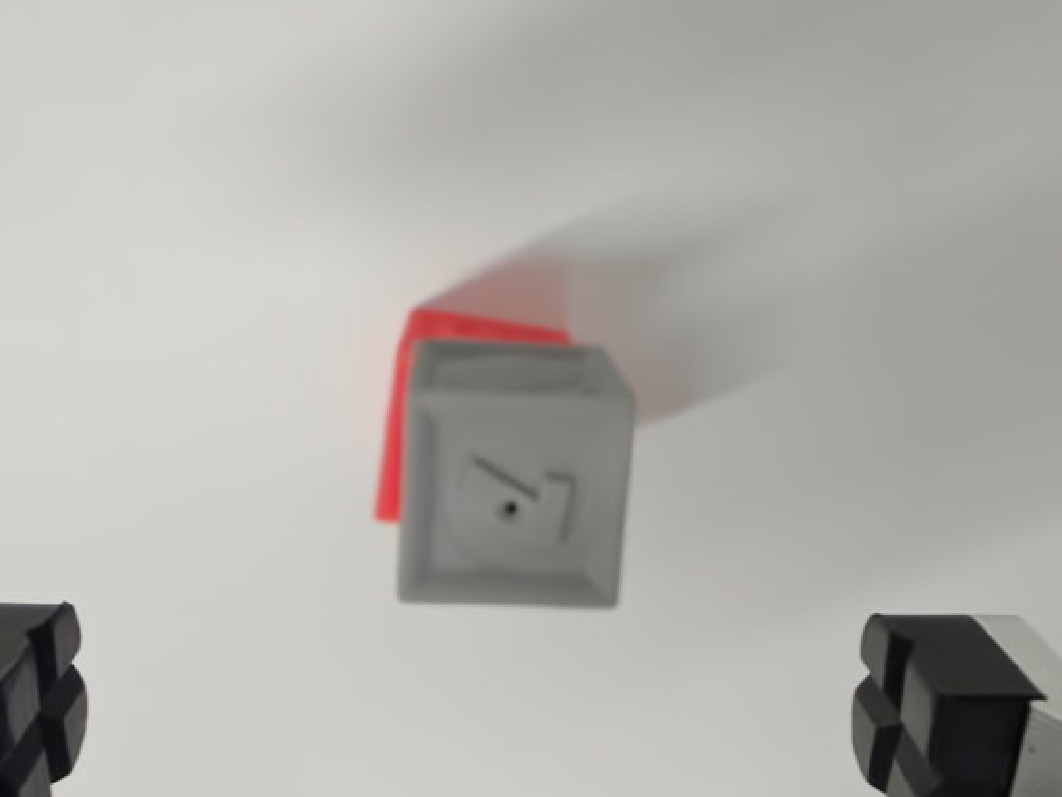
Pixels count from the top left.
(1) Which lies at a shorter distance from the camera: the white tabletop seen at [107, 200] or the grey cube? Tell me briefly.
Solution: That would be the grey cube.
(2) How much jaw opening does the grey cube require? Tell me briefly.
Solution: Roughly 2.0 inches.
